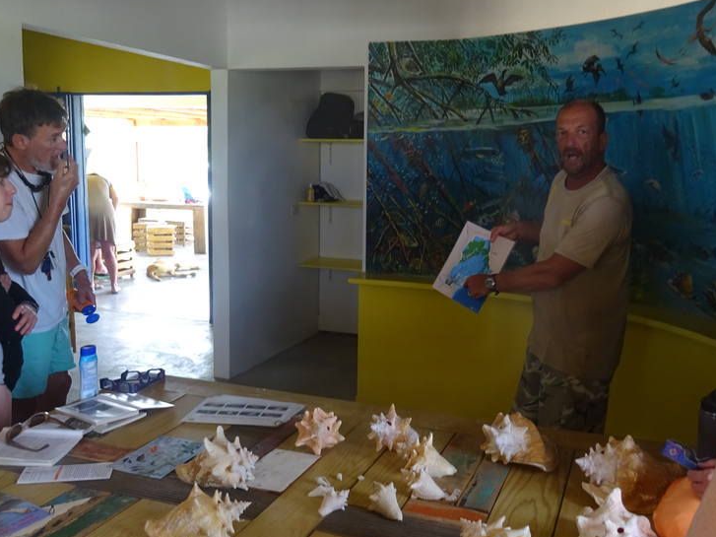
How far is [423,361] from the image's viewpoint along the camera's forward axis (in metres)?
4.27

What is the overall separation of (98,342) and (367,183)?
3.33 metres

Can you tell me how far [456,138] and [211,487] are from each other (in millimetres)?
3077

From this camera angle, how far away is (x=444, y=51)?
4.27 metres

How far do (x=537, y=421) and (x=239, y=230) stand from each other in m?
3.10

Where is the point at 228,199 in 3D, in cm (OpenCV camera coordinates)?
(-96, -52, 524)

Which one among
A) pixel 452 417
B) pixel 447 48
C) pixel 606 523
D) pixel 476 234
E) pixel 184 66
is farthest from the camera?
pixel 184 66

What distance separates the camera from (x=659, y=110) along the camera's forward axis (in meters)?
3.28

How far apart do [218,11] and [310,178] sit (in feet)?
5.93

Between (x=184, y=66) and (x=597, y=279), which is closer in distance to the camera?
(x=597, y=279)

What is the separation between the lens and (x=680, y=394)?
3.17m

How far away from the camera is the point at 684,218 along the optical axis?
3196mm

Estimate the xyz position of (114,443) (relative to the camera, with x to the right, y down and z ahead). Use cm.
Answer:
(-68, 49, 198)

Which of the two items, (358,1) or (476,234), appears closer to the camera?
(476,234)

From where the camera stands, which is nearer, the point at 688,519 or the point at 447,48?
the point at 688,519

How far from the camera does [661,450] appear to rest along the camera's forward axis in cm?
183

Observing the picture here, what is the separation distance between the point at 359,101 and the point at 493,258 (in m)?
3.31

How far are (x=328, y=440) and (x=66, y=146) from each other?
163 centimetres

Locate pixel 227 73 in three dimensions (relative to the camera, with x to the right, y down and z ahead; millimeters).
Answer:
(-959, -1432, 5135)

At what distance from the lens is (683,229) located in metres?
3.21

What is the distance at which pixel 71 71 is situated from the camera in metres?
6.47

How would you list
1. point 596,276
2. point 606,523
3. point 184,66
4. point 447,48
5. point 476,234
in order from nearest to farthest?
point 606,523 → point 596,276 → point 476,234 → point 447,48 → point 184,66

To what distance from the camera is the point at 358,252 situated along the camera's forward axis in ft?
21.1
